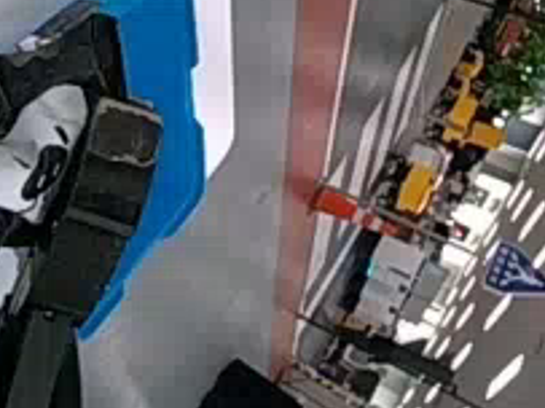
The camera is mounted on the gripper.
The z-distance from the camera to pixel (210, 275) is 3.6 m.
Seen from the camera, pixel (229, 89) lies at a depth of 0.8 m.
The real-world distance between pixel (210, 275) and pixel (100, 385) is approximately 1.0 m.
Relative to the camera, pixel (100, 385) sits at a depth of 2.8 m.
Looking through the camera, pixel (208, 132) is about 0.8 m away.
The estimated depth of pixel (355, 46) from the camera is 4.2 m.
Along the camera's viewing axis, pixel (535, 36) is 9.5 m out.
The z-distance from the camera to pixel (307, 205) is 4.9 m.
